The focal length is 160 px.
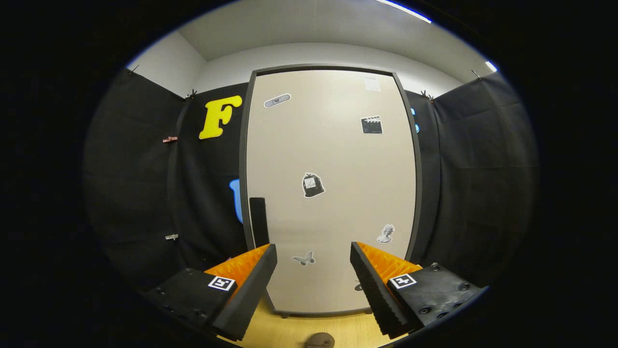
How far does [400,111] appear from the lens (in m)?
0.283

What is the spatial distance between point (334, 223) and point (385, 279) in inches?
8.88

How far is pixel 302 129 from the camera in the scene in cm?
29.6

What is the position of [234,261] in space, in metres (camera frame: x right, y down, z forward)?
(-0.061, 0.073, 0.098)

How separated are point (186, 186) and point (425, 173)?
1.392 metres

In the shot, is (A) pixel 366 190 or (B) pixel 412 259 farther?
(B) pixel 412 259

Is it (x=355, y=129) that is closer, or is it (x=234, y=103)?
(x=355, y=129)

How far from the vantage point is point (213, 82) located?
2.446 ft

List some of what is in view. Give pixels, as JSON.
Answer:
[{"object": "black vertical handle", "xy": [259, 221]}, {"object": "light wooden floor", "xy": [289, 331]}]

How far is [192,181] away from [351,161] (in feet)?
2.723

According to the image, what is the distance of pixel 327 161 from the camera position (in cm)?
29.5

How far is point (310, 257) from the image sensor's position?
0.303 metres

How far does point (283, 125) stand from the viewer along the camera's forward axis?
29.8 centimetres

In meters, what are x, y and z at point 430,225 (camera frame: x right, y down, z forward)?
(0.740, 0.325, 0.753)

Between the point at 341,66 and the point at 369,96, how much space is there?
120mm

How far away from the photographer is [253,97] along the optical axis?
29.9 cm

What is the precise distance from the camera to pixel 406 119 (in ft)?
0.925
